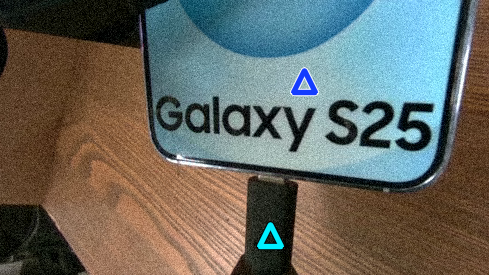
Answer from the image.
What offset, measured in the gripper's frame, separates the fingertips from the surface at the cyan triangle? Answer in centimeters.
right 0.2 / up 2.3 / back 1.2
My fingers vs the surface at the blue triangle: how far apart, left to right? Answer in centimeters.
right 0.8
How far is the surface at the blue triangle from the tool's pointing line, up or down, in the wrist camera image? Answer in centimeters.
up 6.1
